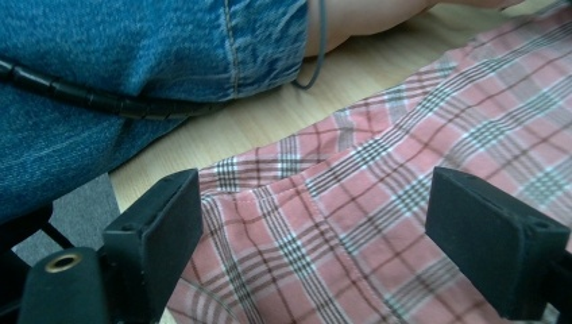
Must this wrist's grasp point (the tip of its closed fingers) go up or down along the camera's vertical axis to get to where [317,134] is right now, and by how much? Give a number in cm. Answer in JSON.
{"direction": "up", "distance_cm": 2.2}

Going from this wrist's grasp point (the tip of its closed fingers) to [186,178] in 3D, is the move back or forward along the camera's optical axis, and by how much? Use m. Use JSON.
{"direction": "back", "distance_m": 0.024}

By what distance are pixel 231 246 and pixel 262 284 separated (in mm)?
21

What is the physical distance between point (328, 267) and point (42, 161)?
0.15 meters

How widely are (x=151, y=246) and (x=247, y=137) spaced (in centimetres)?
11.8

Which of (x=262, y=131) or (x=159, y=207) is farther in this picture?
(x=262, y=131)

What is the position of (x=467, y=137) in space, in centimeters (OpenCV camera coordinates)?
(9.0, -1.2, 14.5)

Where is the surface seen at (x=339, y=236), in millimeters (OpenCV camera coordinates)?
(25, 35, 135)

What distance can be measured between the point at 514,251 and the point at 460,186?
22 millimetres

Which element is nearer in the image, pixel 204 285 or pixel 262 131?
pixel 204 285

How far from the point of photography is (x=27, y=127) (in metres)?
0.13

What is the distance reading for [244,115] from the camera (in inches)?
7.39

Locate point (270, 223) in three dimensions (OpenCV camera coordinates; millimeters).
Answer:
(-7, 30, 142)

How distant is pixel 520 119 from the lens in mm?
155

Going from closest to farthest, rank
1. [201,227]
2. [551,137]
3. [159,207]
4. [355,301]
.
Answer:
[159,207]
[201,227]
[355,301]
[551,137]

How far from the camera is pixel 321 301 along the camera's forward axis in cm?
12.1

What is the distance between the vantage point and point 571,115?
155mm

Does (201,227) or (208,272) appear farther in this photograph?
(208,272)

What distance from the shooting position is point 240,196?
0.486 ft

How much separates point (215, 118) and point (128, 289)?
0.450 ft

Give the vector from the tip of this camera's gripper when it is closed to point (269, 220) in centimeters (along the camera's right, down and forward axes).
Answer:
(-1.7, 2.2, 3.0)

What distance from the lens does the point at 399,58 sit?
0.645 ft

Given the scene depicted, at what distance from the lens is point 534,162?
0.450 feet

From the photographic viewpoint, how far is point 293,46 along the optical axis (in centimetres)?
15.5

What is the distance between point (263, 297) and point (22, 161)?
13.1 cm

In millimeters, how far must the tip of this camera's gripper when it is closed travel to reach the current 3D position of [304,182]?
38

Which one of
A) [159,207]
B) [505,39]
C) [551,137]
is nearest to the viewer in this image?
[159,207]
